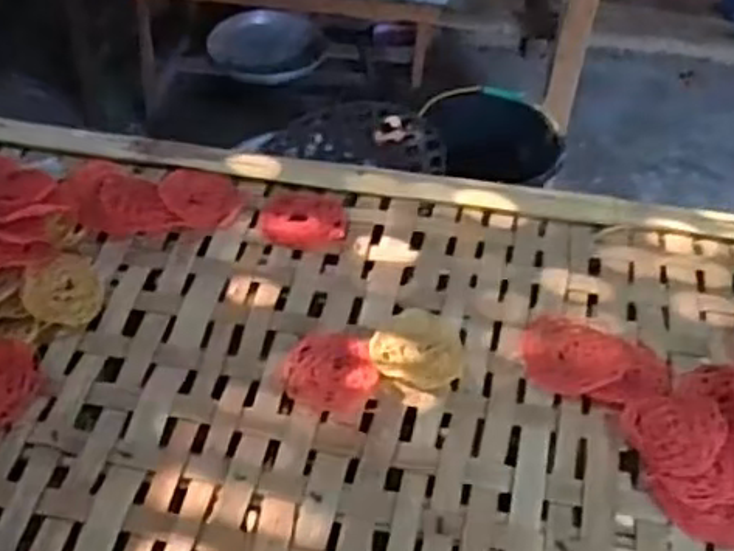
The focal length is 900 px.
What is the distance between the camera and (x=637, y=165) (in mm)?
2388

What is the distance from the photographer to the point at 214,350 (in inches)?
24.63

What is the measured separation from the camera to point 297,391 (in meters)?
0.60

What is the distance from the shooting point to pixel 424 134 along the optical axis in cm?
199.8

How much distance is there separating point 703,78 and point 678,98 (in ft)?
0.33

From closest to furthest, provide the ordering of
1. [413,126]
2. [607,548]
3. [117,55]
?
1. [607,548]
2. [413,126]
3. [117,55]

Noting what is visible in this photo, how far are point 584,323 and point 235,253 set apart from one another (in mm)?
264

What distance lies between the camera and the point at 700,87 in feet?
8.63

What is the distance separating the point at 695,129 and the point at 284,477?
2309mm

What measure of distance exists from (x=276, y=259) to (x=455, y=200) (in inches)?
6.22

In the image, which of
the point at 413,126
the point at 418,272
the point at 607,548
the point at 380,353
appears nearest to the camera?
the point at 607,548

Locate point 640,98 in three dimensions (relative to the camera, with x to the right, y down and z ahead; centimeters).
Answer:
(76.9, -49.9, 259.6)

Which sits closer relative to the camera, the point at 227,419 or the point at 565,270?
the point at 227,419

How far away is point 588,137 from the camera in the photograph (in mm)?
2419

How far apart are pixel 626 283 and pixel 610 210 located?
7.7cm

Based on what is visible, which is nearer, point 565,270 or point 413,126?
point 565,270

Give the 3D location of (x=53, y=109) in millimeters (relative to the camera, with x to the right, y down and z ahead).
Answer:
(-840, -445, 2374)

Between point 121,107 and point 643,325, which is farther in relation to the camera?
point 121,107

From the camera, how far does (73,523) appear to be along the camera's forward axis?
0.53m

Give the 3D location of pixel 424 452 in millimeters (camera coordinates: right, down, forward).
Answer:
(37, 115, 582)

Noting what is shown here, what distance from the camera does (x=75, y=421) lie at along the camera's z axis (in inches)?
22.89

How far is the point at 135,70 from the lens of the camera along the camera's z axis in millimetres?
2290

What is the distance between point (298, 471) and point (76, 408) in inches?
6.14
